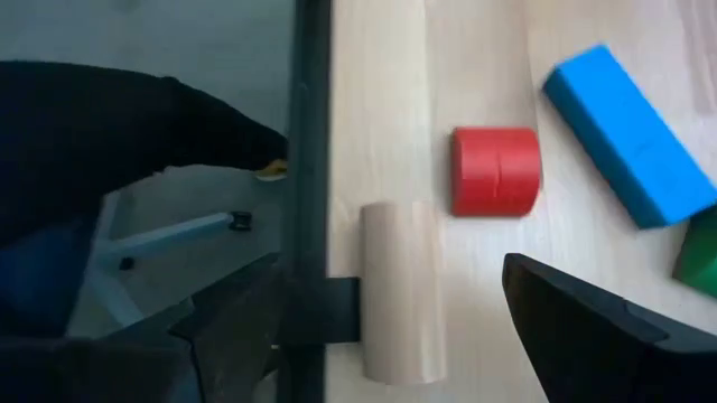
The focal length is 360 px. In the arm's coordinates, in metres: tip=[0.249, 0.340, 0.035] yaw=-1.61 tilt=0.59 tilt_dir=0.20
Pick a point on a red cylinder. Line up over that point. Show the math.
Red cylinder: pixel (496, 169)
Where the gripper would land: (398, 266)
Error right in the image ~ 0.038 m
Error up in the image ~ 0.036 m
Image right, in the arm's axes = (cos(yaw), sin(yaw)) = (cos(-1.61), sin(-1.61)) = (-0.039, -0.999)
Image up, in the arm's axes = (-sin(yaw), cos(yaw)) = (0.999, -0.039)
Move = error right * image right + error up * image up = 0.038 * (-0.039, -0.999) + 0.036 * (0.999, -0.039) = (0.034, -0.039) m
New position = tip + move = (0.249, 0.340) + (0.034, -0.039) = (0.283, 0.301) m
Distance to move = sqrt(0.034**2 + (-0.039)**2) = 0.052 m
Lined up before the move (within 0.02 m)? 0.052 >= 0.02, so no
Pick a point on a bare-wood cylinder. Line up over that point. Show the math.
Bare-wood cylinder: pixel (399, 292)
Where the gripper would land: (398, 266)
Error right in the image ~ 0.000 m
Error up in the image ~ -0.009 m
Image right, in the arm's axes = (cos(yaw), sin(yaw)) = (cos(-1.61), sin(-1.61)) = (-0.039, -0.999)
Image up, in the arm's axes = (-sin(yaw), cos(yaw)) = (0.999, -0.039)
Move = error right * image right + error up * image up = 0.000 * (-0.039, -0.999) + (-0.009) * (0.999, -0.039) = (-0.009, 0.000) m
New position = tip + move = (0.249, 0.340) + (-0.009, 0.000) = (0.240, 0.340) m
Distance to move = sqrt((-0.009)**2 + 0.000**2) = 0.009 m
Lined up before the move (within 0.02 m)? 0.009 < 0.02, so yes
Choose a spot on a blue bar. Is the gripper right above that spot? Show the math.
Blue bar: pixel (627, 133)
Where the gripper would land: (398, 266)
Error right in the image ~ 0.088 m
Error up in the image ~ 0.050 m
Image right, in the arm's axes = (cos(yaw), sin(yaw)) = (cos(-1.61), sin(-1.61)) = (-0.039, -0.999)
Image up, in the arm's axes = (-sin(yaw), cos(yaw)) = (0.999, -0.039)
Move = error right * image right + error up * image up = 0.088 * (-0.039, -0.999) + 0.050 * (0.999, -0.039) = (0.047, -0.090) m
New position = tip + move = (0.249, 0.340) + (0.047, -0.090) = (0.296, 0.250) m
Distance to move = sqrt(0.047**2 + (-0.090)**2) = 0.102 m
Lined up (within 0.02 m)? 0.102 >= 0.02, so no
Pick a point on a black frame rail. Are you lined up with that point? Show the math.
Black frame rail: pixel (308, 168)
Where the gripper would land: (398, 266)
Error right in the image ~ -0.039 m
Error up in the image ~ 0.044 m
Image right, in the arm's axes = (cos(yaw), sin(yaw)) = (cos(-1.61), sin(-1.61)) = (-0.039, -0.999)
Image up, in the arm's axes = (-sin(yaw), cos(yaw)) = (0.999, -0.039)
Move = error right * image right + error up * image up = -0.039 * (-0.039, -0.999) + 0.044 * (0.999, -0.039) = (0.045, 0.037) m
New position = tip + move = (0.249, 0.340) + (0.045, 0.037) = (0.294, 0.377) m
Distance to move = sqrt(0.045**2 + 0.037**2) = 0.058 m
Lined up (within 0.02 m)? 0.058 >= 0.02, so no
